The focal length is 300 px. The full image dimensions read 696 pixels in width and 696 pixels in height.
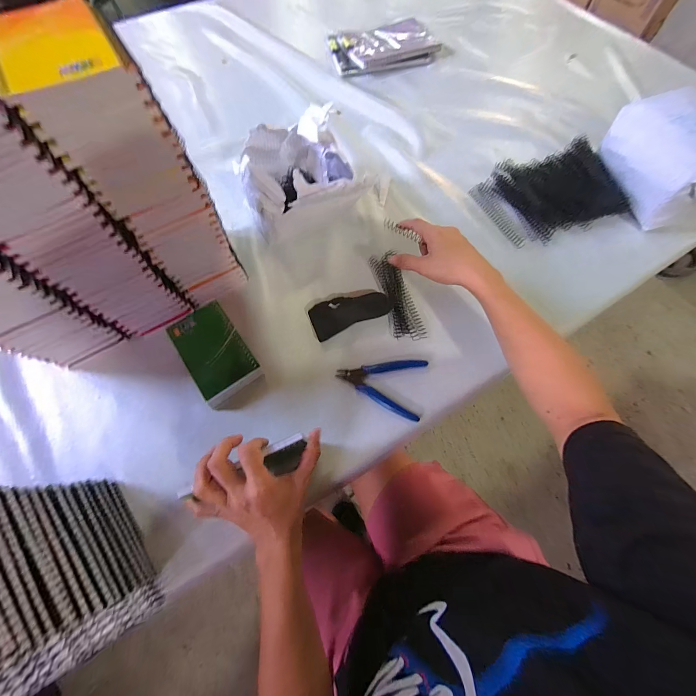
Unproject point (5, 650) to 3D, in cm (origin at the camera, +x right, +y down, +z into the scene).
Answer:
(-20.7, 18.3, 17.9)

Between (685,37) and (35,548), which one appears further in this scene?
(685,37)

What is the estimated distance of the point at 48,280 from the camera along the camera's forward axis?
310 millimetres

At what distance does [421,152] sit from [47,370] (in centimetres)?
72.1

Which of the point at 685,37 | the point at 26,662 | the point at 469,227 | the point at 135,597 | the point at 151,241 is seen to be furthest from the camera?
the point at 685,37

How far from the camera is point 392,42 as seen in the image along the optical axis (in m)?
0.68

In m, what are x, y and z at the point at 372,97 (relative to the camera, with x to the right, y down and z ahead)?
(0.055, -0.552, 0.654)

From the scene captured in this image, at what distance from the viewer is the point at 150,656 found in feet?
2.94

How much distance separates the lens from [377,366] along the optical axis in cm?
42.0

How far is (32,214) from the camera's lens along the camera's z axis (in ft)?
0.86

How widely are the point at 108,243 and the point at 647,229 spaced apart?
77.0cm

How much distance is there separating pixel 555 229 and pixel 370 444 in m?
0.47

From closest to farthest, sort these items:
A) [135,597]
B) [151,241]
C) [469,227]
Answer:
1. [135,597]
2. [151,241]
3. [469,227]

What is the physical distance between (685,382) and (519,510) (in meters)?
0.90

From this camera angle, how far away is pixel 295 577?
0.981 ft

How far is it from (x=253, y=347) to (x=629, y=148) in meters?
0.67

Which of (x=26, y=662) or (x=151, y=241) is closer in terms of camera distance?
(x=26, y=662)

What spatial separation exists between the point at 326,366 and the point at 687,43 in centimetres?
152.8

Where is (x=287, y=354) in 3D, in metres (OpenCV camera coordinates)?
(-0.088, 0.009, 0.431)

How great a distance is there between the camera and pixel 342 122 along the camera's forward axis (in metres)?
0.61

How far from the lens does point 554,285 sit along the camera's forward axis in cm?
48.4

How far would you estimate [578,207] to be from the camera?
1.607 feet

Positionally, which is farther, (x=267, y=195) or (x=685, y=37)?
(x=685, y=37)
